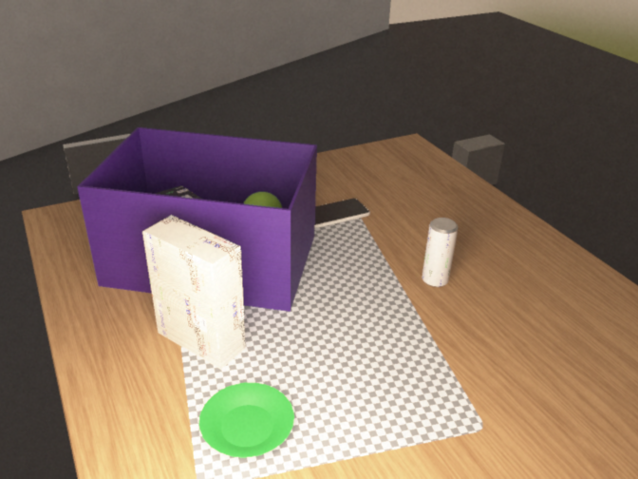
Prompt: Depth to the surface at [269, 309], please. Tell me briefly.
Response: 46.6 inches or so.

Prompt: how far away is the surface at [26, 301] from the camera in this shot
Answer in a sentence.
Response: It's 102.2 inches away.

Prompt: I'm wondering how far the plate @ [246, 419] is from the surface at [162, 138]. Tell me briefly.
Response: Best guess: 25.1 inches.

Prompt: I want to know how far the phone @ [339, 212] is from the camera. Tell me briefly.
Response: About 57.6 inches.

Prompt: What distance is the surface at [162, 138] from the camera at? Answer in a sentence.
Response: I'd estimate 51.8 inches.

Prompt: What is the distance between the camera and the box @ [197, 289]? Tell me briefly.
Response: 38.8 inches, roughly.

